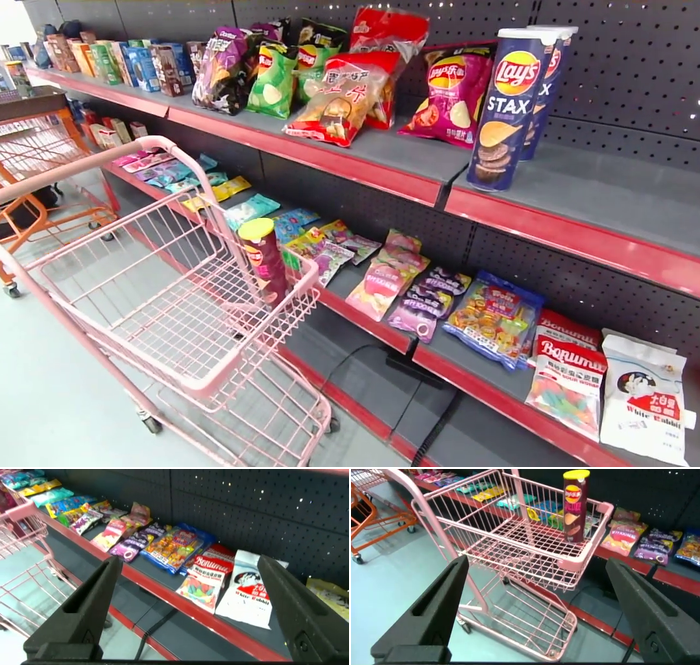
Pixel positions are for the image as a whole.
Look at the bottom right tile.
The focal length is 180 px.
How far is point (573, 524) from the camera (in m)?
0.547
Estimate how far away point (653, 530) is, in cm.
78.5
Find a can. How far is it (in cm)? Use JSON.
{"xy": [574, 504], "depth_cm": 50.6}
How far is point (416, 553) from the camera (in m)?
1.565
